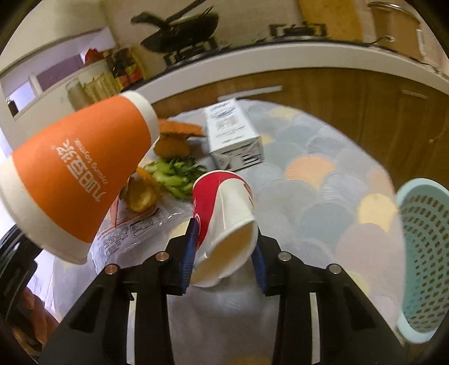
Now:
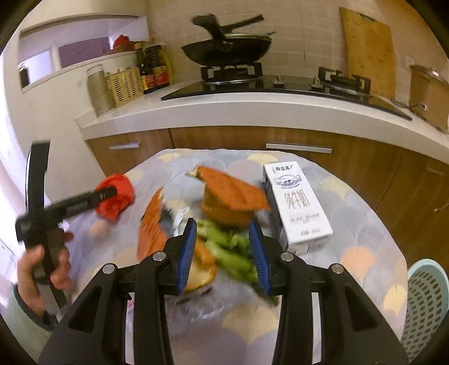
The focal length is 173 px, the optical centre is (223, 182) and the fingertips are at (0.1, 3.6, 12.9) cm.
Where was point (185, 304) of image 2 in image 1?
[135, 225]
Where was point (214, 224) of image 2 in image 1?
[161, 160]
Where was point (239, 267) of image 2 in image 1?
[176, 183]
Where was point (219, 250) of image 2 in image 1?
[162, 176]
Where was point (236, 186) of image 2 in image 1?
[171, 124]
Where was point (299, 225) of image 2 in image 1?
[223, 137]
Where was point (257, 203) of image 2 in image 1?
[187, 132]
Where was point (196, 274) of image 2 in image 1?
[141, 195]
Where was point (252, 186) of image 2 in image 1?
[189, 125]
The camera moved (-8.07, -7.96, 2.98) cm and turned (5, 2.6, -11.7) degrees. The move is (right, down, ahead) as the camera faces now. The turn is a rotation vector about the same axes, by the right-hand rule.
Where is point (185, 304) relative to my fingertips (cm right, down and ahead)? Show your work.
Match in image 1: (135, 225)
Lens distortion: too large to triangulate
Depth by eye ≈ 14.4 cm
Right of the camera ≈ -4.0 cm
Down from the camera ≈ 12.6 cm
From the fingertips = (right, down, depth) - fingertips = (-4.0, 12.6, 14.4) - (0.1, 3.6, 12.9) = (-4.1, 9.0, 1.5) cm
Between the fingers? no
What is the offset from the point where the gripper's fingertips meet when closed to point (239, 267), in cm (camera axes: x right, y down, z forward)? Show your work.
Match in image 1: (176, 183)
Lens distortion: too large to triangulate
Depth by eye ≈ 16.1 cm
Right of the camera ≈ 1.6 cm
Down from the camera ≈ 8.6 cm
From the fingertips = (right, down, depth) - fingertips = (1.6, 8.6, 16.1) - (0.1, 3.6, 12.9) = (1.5, 5.0, 3.2) cm
Between the fingers? no
